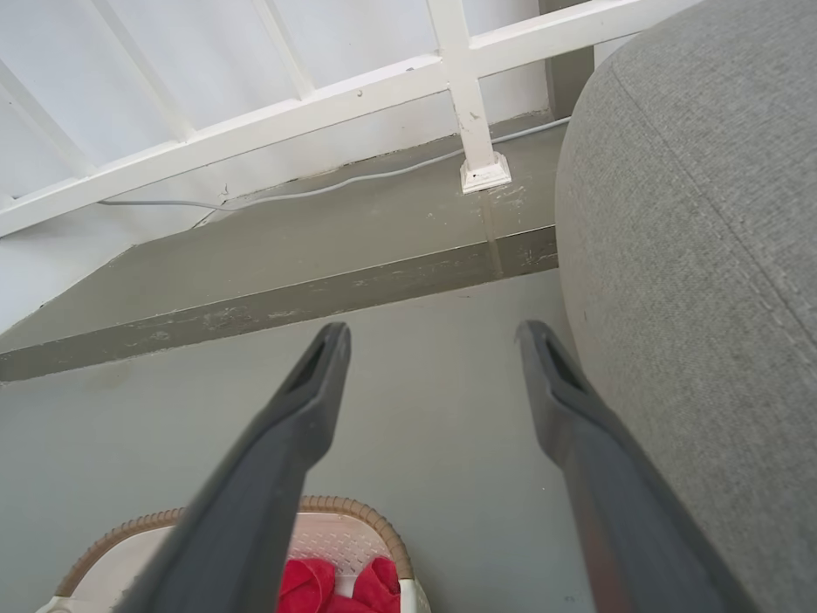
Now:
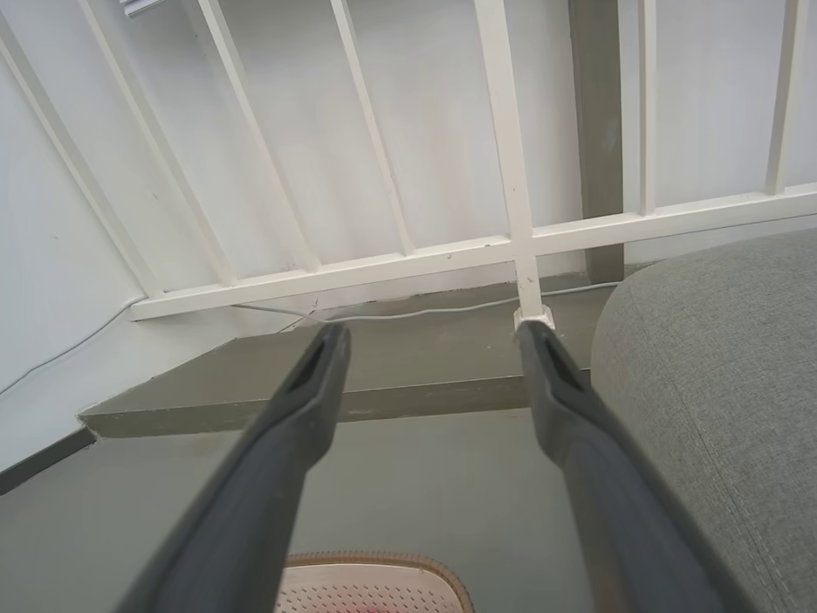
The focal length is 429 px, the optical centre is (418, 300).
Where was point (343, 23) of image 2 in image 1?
out of view
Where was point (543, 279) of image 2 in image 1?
[494, 121]
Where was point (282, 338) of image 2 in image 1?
[193, 237]
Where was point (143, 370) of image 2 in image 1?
[26, 299]
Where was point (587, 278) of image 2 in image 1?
[550, 115]
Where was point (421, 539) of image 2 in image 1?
[361, 455]
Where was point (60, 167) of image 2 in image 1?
out of view
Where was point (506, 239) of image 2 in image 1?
[435, 58]
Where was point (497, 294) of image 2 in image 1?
[439, 150]
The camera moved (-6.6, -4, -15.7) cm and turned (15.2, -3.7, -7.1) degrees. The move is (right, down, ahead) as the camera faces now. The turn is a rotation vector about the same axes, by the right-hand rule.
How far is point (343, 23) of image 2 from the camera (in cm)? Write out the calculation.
Match in image 1: out of view, so can't triangulate
Depth by eye ≈ 59.6 cm
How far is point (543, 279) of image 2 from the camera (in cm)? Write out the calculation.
Match in image 1: (494, 121)
Lens distortion: small
With the camera's turn undone = (494, 121) rotated by (-15.2, 3.7, 7.1) degrees = (531, 254)
Parallax in y = 254 - 279 = -25 px
Pixels from centre = 254 - 300 = -46 px
Depth = (focal length × move down - pixels from centre × move ahead) / parallax = (429 × (-4) - (-46) × (-15.7)) / (-25) = (-1716 - 722.2) / (-25) = -2438.2 / (-25) = 97.5 cm
